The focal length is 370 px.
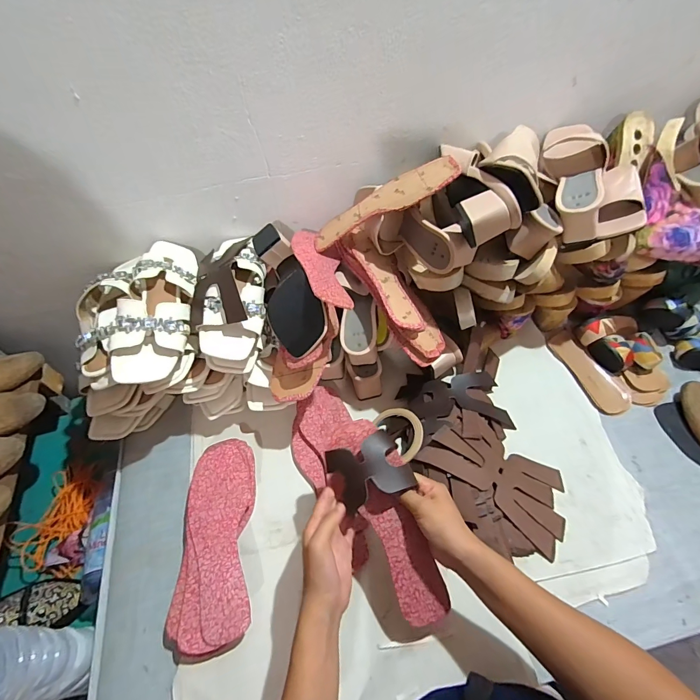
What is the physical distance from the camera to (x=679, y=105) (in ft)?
2.15

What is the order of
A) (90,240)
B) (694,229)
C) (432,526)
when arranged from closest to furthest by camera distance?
(432,526) < (694,229) < (90,240)

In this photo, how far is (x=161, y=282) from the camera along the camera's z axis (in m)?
0.58

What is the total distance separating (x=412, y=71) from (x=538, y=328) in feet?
1.58

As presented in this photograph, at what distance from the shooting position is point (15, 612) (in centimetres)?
57.8

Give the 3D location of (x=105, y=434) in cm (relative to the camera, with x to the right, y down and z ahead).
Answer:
(-39.1, 13.5, 59.8)

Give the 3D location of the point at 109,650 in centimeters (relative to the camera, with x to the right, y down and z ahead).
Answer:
(-30.4, 37.9, 47.1)

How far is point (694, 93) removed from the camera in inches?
25.44

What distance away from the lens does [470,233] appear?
481 mm

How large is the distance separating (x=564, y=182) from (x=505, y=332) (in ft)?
0.84

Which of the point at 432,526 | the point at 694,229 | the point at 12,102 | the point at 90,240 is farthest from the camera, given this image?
the point at 90,240

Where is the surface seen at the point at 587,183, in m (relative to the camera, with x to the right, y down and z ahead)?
(0.338, -0.237, 0.532)

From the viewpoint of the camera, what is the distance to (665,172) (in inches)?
22.80

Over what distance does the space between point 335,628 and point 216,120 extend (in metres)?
0.63

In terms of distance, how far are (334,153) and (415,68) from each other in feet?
0.52

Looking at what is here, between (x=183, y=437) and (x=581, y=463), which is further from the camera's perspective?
(x=183, y=437)

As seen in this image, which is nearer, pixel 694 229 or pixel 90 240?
pixel 694 229

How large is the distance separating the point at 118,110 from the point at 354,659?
75.0 centimetres

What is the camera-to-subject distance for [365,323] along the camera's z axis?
0.60m

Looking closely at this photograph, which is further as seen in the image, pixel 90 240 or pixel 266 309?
pixel 90 240

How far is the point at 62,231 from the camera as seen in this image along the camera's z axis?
0.60 meters

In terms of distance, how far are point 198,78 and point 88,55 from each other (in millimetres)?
120

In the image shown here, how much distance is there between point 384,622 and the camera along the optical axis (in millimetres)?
470
